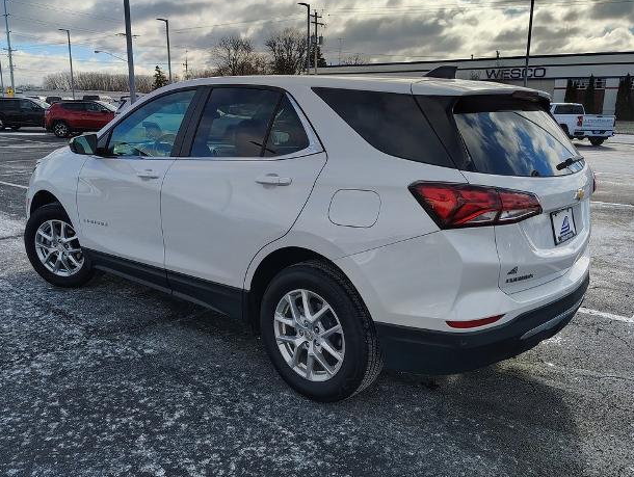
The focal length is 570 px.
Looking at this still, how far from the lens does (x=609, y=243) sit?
671 centimetres

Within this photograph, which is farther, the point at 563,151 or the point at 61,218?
the point at 61,218

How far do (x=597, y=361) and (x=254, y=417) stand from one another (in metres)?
2.23

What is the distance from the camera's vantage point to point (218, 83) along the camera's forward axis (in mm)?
3625

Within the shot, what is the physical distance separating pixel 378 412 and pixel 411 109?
5.11ft

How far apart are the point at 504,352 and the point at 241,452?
131cm

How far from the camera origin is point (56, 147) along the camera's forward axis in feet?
67.9

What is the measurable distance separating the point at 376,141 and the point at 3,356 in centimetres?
265

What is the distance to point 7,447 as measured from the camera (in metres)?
2.62

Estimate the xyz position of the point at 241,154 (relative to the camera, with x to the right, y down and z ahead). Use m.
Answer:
(-0.44, -0.49, 3.29)

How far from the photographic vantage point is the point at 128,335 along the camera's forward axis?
3900 millimetres

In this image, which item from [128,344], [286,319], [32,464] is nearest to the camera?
[32,464]

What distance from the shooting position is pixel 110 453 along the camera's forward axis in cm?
259

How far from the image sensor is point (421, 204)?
2.54 m

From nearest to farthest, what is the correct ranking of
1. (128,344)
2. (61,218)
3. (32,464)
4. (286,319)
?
(32,464) → (286,319) → (128,344) → (61,218)

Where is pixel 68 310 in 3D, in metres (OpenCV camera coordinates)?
(-1.90, 0.55, 4.34)

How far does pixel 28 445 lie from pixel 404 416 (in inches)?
71.8

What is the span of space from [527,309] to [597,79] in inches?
2397

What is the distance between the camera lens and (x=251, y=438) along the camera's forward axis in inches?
108

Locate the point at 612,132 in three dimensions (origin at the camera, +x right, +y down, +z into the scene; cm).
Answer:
(1311, -470, 2538)

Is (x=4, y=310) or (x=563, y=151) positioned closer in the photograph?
(x=563, y=151)

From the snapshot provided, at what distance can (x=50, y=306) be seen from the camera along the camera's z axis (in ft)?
14.5

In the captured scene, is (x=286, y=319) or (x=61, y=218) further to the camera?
(x=61, y=218)
